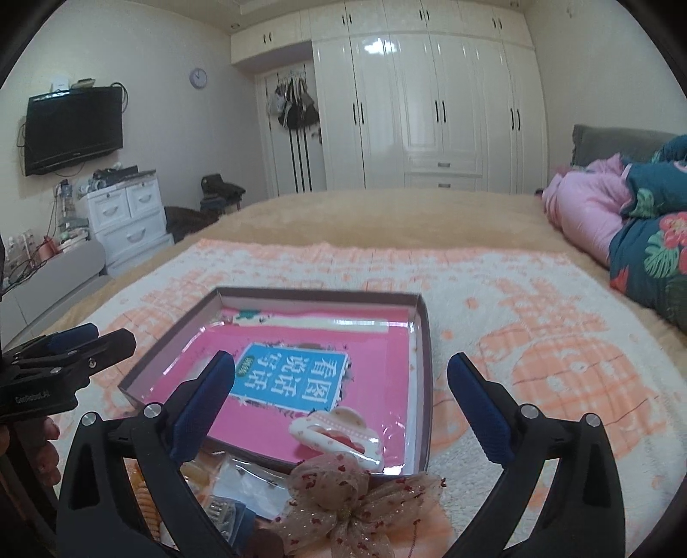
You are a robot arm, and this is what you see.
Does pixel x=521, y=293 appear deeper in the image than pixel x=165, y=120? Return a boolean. False
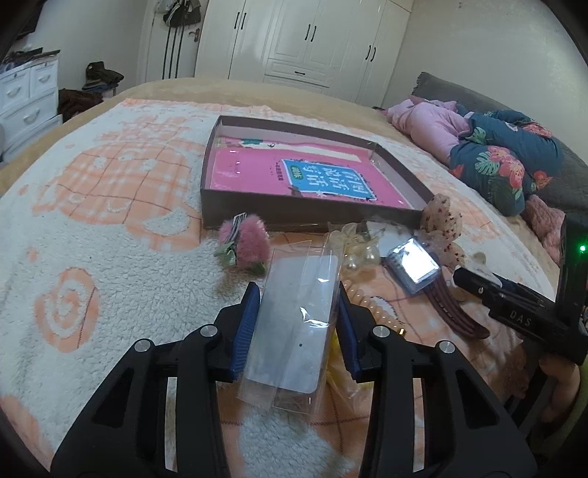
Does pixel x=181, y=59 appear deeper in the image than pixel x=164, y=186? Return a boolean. True
